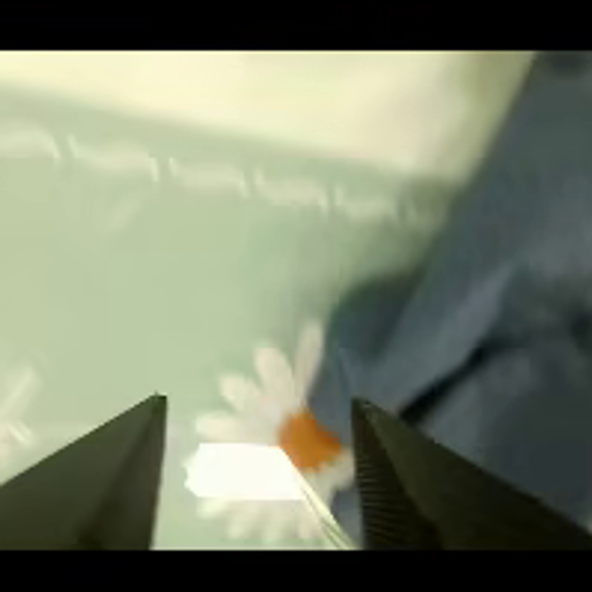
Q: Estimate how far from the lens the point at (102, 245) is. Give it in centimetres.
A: 26 cm
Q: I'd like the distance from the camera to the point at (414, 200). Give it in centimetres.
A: 31 cm
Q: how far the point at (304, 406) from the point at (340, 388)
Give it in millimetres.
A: 22 mm
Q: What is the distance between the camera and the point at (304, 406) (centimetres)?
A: 32 cm
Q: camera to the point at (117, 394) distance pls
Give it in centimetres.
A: 28 cm
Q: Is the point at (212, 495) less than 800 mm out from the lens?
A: yes
